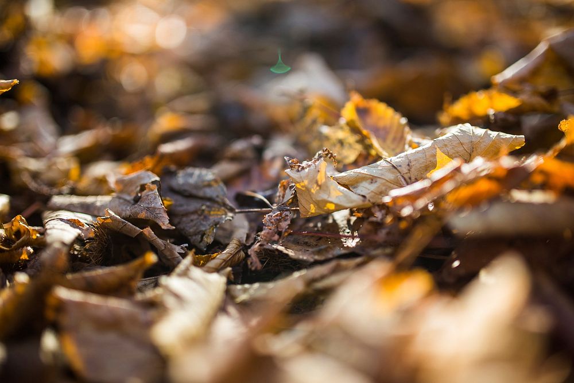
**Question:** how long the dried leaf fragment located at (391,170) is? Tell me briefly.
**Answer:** The estimated length of the dried leaf fragment located at (391,170) is 0.087 m.

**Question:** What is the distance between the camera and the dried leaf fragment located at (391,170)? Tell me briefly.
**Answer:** Along the camera's viewing axis, the dried leaf fragment located at (391,170) is 0.209 m out.

